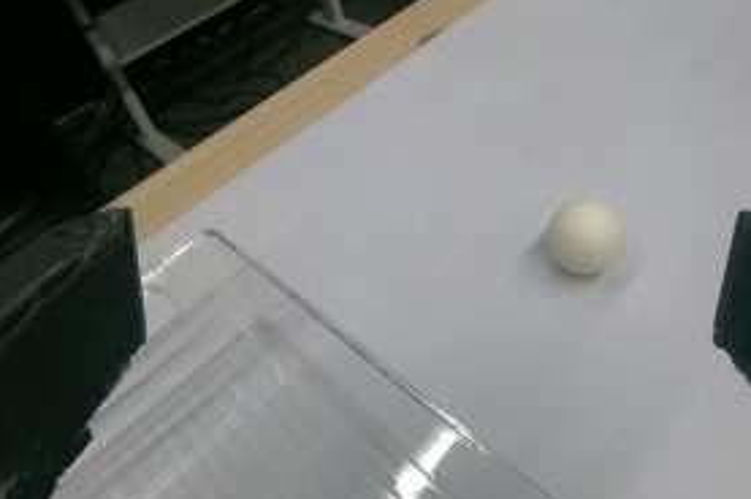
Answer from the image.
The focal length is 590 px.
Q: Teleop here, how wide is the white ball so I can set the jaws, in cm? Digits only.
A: 3.7
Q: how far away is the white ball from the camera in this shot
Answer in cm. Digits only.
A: 30.4
